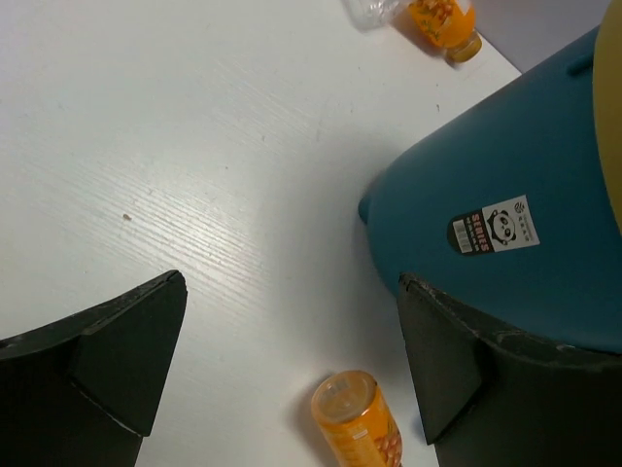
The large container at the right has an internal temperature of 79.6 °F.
Which one's further back, the orange bottle at <359, 421> or the bin at <505, 165>?
Answer:
The orange bottle is deeper.
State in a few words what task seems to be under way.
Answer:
Picking up bottles, perhaps to bin them
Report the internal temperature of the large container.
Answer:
The large container's internal temperature is 79.6 °F.
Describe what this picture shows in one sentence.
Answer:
Two black gripper fingers reach over a pale surface with orange-coloured bottles lying on it and a large blue container with a panda sticker at the right.
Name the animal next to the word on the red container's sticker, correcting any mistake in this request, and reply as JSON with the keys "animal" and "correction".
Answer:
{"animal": "panda", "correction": "The container is blue, not red."}
